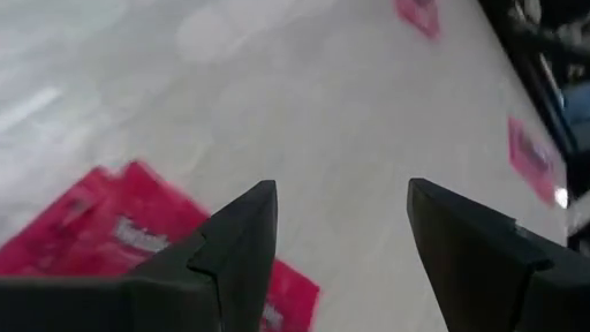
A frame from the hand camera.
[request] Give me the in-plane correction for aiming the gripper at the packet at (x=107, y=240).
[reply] The offset is 7.4 centimeters to the left and 1.8 centimeters down.
